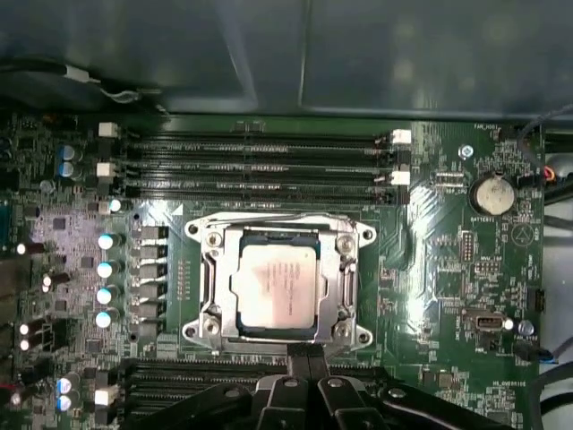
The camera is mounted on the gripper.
Query: Seen from the camera, which is farther off, the point at (154, 30) or the green motherboard at (439, 270)? Reply in plain English.
Result: The green motherboard at (439, 270), it's more distant.
Query: So how far away from us is the point at (140, 144) in this picture? Reply in plain English.
Result: Maybe 19.0cm.
Query: Less than 30cm from the camera: is that where the small square silver-topped cpu at (278, 285) is?
Result: Yes
